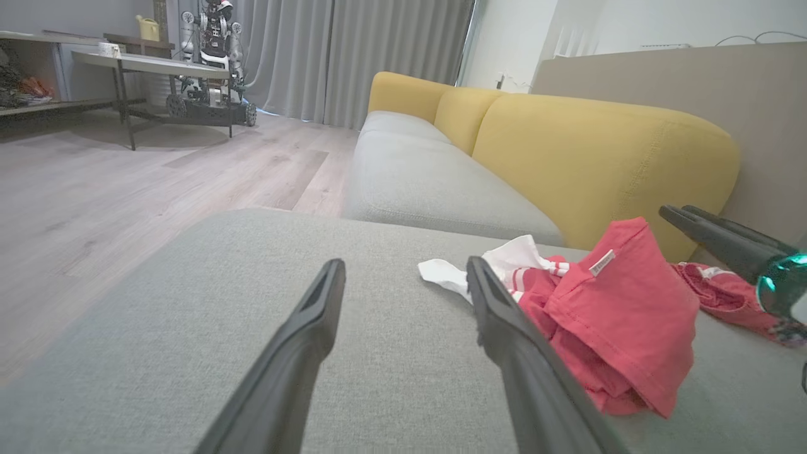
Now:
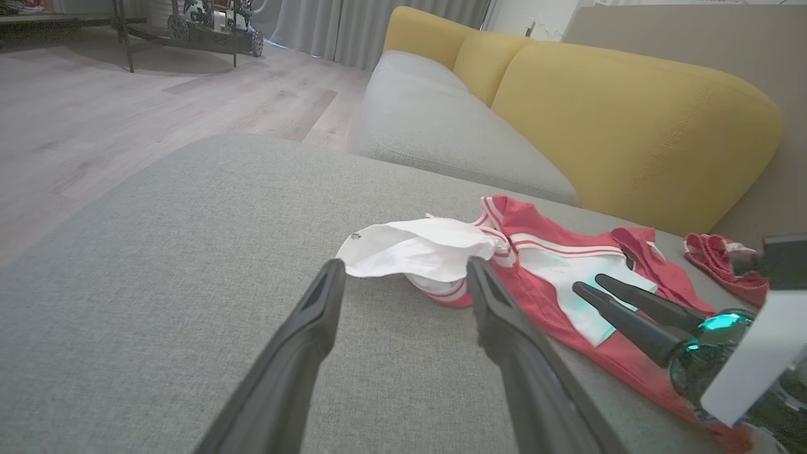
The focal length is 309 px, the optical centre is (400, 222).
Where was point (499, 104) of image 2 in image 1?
[479, 153]
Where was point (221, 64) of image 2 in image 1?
[218, 135]
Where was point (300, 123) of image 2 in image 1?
[295, 185]
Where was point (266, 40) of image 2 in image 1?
[259, 110]
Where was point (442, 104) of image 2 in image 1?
[426, 160]
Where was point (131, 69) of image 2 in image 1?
[133, 147]
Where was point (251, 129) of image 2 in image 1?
[248, 196]
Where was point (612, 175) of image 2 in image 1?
[590, 212]
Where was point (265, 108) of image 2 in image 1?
[260, 174]
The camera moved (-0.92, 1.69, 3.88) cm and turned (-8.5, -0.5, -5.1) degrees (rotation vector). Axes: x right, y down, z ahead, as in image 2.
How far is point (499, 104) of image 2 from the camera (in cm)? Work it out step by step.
In image 1: (479, 153)
Lens distortion: small
Without the rotation = (479, 153) rotated by (8.5, 0.5, 5.1) degrees = (494, 111)
Shift in y = 111 - 104 = 7 px, too small to triangulate
Depth by eye ≈ 139.9 cm
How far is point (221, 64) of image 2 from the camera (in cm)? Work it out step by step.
In image 1: (218, 135)
Lens distortion: small
Without the rotation = (218, 135) rotated by (8.5, 0.5, 5.1) degrees = (222, 67)
Shift in y = 67 - 64 = 3 px, too small to triangulate
Depth by eye ≈ 191.9 cm
